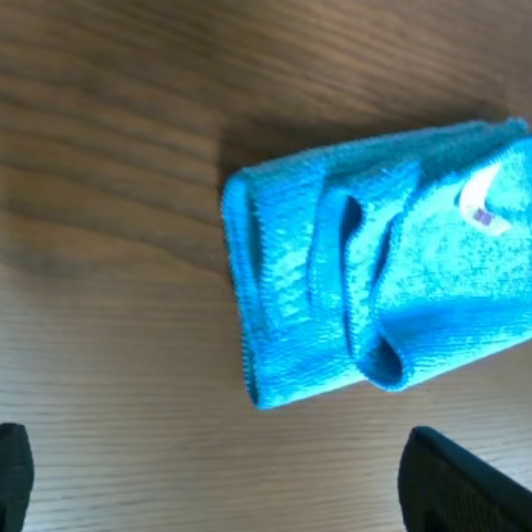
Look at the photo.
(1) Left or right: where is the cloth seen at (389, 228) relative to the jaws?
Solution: right
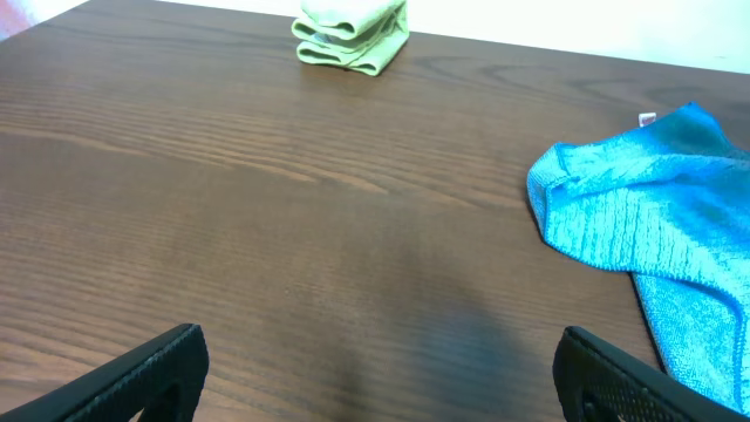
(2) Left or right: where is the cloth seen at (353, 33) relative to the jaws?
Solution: left
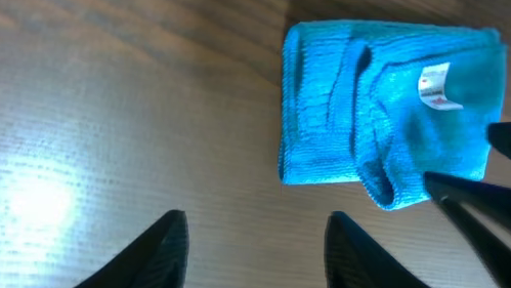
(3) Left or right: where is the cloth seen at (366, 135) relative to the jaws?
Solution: right
